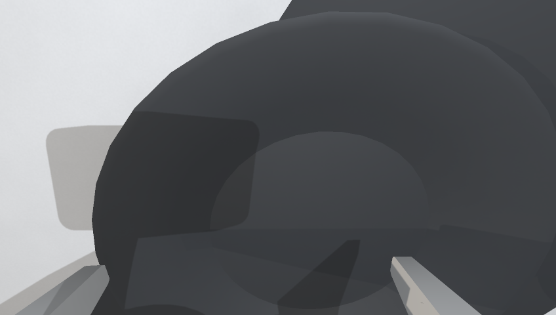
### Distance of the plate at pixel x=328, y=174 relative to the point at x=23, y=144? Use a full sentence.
As the crow flies, the point at x=23, y=144 to the plate at pixel x=328, y=174 is 12.1 cm.

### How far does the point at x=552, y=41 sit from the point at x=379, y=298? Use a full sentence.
A string stretched from the point at x=379, y=298 to the point at x=552, y=41 would measure 13.0 cm.

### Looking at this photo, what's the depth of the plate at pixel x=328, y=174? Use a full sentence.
The depth at the plate at pixel x=328, y=174 is 10.5 cm.

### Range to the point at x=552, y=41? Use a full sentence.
Looking through the camera, the point at x=552, y=41 is about 9.1 cm away.

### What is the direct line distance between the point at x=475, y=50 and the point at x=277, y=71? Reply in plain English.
Straight-line distance, the point at x=475, y=50 to the point at x=277, y=71: 5.5 cm.

